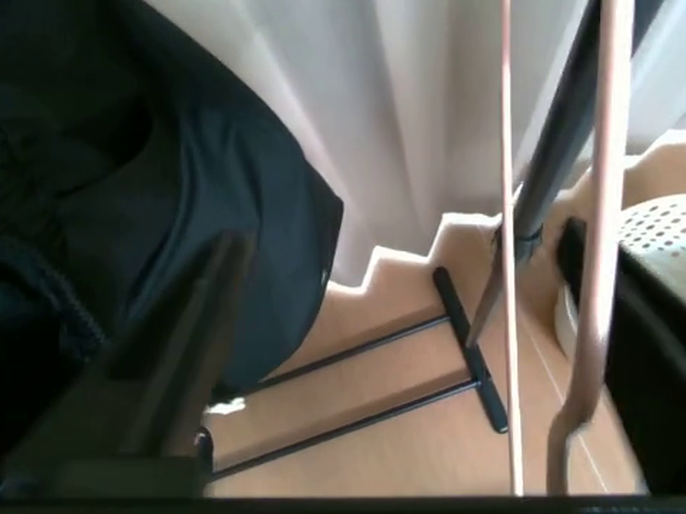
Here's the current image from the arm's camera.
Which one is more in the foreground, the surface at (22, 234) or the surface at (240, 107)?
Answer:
the surface at (22, 234)
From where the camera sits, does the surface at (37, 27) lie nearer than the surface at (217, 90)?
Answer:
yep
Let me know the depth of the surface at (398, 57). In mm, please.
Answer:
474 millimetres
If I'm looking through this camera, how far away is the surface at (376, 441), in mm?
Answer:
1027 millimetres
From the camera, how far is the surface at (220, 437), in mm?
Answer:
1090 millimetres
